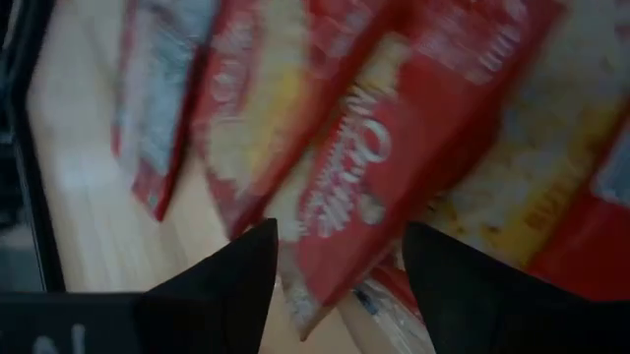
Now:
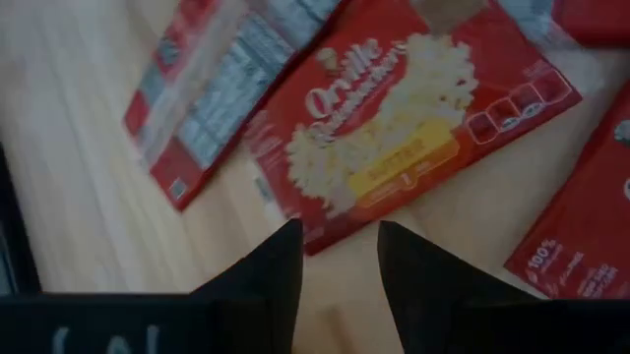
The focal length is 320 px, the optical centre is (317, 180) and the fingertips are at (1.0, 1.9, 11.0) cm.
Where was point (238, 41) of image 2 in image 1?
[154, 54]
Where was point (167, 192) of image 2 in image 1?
[147, 203]
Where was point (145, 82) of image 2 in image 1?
[116, 114]
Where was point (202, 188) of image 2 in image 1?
[170, 196]
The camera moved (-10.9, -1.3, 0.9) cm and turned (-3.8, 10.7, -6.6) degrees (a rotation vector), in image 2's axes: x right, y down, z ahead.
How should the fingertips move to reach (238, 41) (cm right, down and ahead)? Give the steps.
In image 1: (154, 54)
Lens distortion: small
Corrected for the turn = (154, 54) rotated by (3.8, -10.7, 6.6) degrees = (83, -14)
Shift in x = 83 − 238 = -155 px
Pixels from centre = 83 − 317 = -234 px
Depth = (focal length × move right − pixels from centre × move ahead) ÷ shift = (320 × (-10.9) − (-234) × 0.9) ÷ (-155) = (-3488 − (-210.6)) ÷ (-155) = -3277.4 ÷ (-155) = 21.1 cm
Right of the camera = (x − centre x) × depth ÷ focal length = (238 − 317) × 21.1 ÷ 320 = -5.2 cm
Down from the camera = (y − centre y) × depth ÷ focal length = (41 − 180) × 21.1 ÷ 320 = -9.2 cm
Offset = (right, down, depth) − fingertips = (-5.2, -9.2, 21.1) − (1.0, 1.9, 11.0) = (-6.2, -11.1, 10.1) cm
Between the fingers? no
